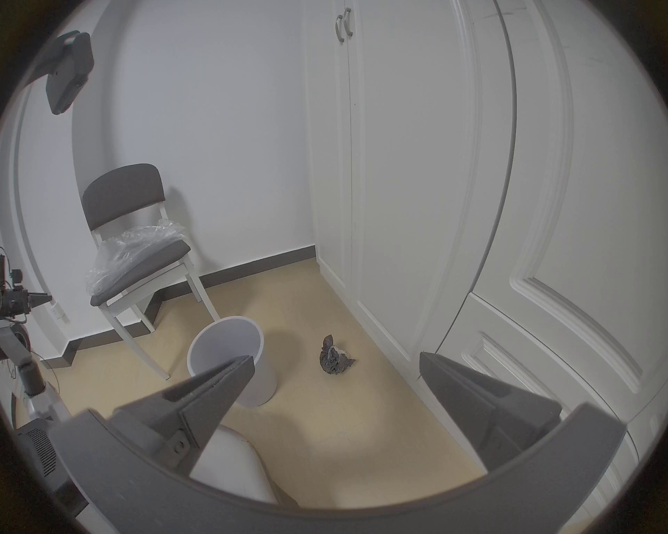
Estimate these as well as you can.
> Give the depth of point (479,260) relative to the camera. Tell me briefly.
23.4 cm.
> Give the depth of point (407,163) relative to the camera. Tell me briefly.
30.6 cm.
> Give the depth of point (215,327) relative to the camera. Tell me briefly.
47.7 cm.
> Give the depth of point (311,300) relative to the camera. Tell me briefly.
91.1 cm.
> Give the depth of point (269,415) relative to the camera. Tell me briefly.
45.1 cm.
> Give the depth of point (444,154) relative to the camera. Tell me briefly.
23.2 cm.
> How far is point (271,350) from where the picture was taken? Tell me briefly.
About 66.2 cm.
